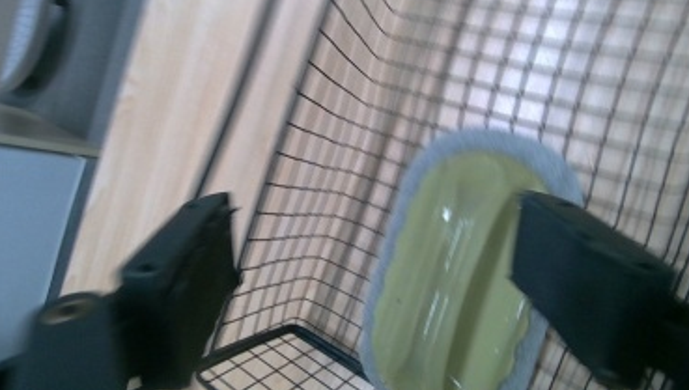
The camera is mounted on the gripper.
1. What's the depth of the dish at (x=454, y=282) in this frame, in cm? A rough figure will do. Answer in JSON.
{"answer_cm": 16}
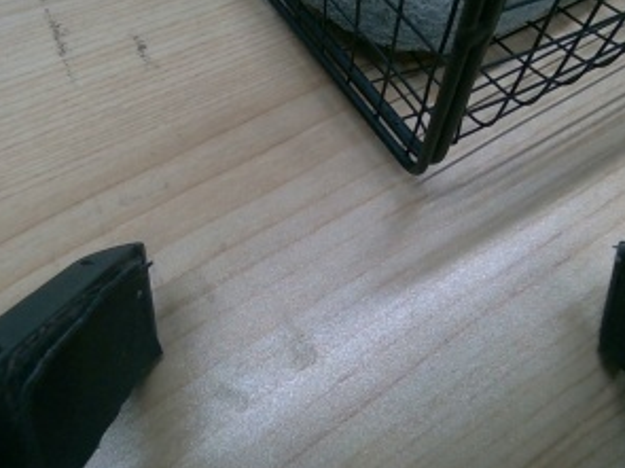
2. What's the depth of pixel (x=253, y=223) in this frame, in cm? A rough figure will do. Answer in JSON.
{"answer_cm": 11}
